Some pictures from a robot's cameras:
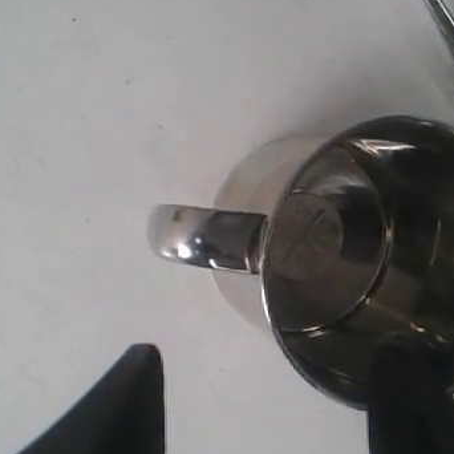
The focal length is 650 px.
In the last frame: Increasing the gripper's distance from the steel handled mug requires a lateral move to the left.
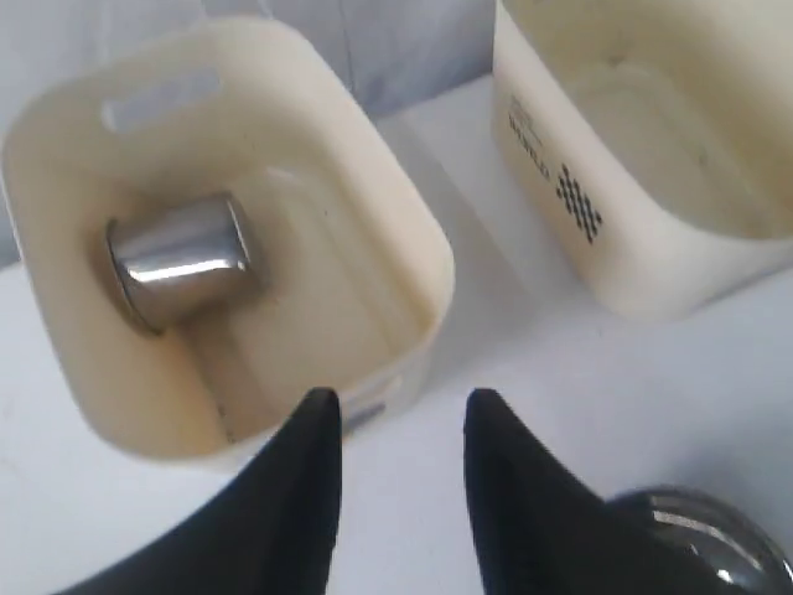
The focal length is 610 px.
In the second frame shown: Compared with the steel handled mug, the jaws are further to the right in the image.
